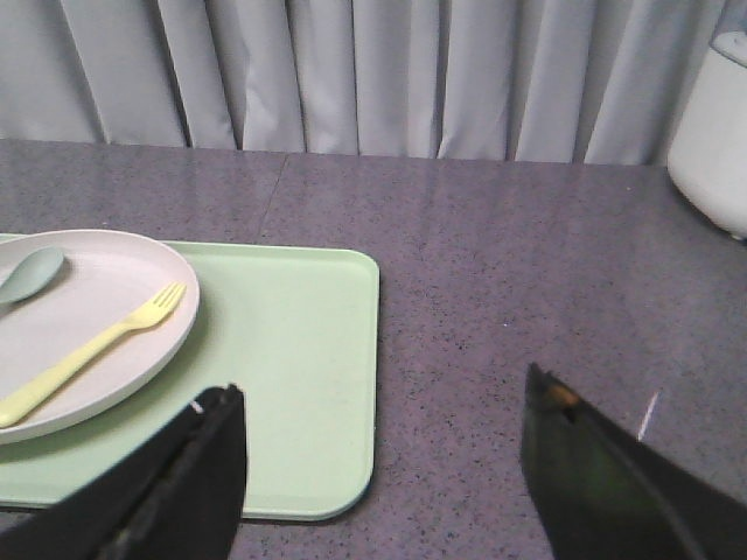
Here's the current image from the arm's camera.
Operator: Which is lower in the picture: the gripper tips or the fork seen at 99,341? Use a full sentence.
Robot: In the picture, the gripper tips appear lower than the fork seen at 99,341.
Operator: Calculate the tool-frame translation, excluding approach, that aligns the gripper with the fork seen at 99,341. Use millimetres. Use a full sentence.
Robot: It's 204 mm to the left and 130 mm down in the gripper's frame.
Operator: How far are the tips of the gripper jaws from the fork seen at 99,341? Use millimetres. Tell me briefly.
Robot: The fingertips are 370 mm from the fork seen at 99,341.
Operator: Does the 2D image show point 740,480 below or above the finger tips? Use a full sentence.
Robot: In the 2D image, point 740,480 is below the finger tips.
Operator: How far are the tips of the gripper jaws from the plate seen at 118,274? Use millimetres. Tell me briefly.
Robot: The fingertips are 440 mm from the plate seen at 118,274.
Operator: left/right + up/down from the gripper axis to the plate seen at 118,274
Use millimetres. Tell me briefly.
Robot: Shift 222 mm to the left and 110 mm down.
